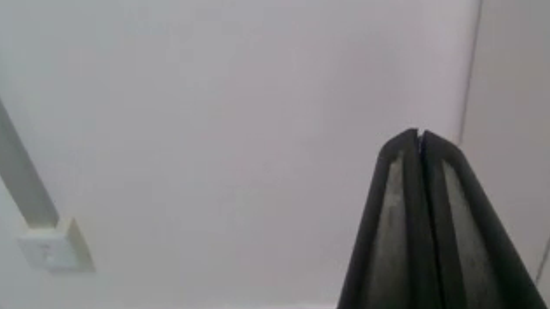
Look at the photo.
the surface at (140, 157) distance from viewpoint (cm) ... 79.6
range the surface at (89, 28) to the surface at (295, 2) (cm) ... 23.6
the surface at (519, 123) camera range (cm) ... 49.8
